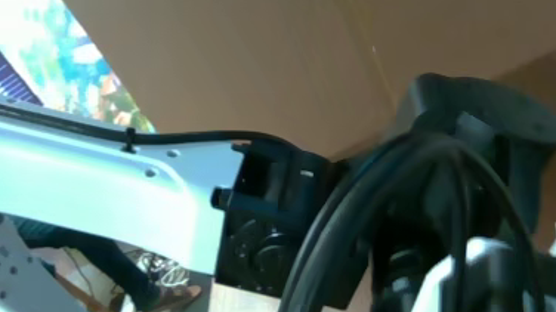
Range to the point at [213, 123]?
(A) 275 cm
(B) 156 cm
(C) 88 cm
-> C
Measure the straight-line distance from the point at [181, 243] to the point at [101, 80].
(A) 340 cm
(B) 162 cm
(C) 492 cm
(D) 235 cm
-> D
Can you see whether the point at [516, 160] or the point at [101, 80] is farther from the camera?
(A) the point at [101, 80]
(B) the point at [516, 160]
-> A
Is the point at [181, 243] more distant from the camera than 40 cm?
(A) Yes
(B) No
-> B
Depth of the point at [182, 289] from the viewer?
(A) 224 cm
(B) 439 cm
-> A
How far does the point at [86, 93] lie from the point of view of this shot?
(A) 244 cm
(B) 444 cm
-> A
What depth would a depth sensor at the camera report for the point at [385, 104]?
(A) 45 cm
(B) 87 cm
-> B
